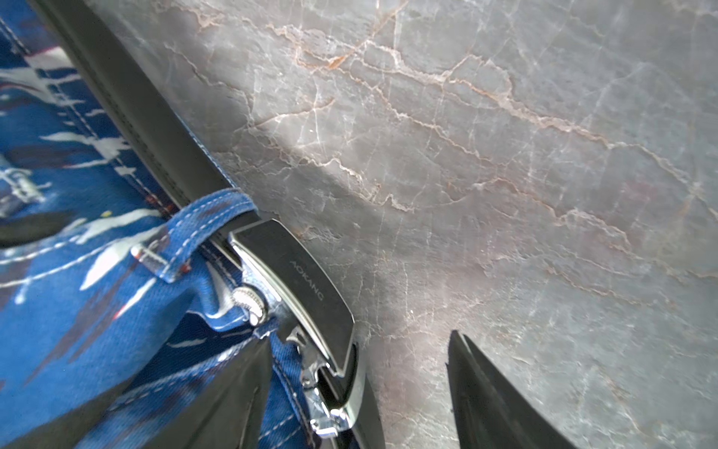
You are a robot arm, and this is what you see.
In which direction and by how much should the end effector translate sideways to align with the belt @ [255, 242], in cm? 3.7 centimetres to the left
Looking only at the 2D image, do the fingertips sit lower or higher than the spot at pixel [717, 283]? lower
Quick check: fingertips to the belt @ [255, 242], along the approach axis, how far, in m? 0.016 metres
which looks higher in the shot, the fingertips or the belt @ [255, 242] the belt @ [255, 242]
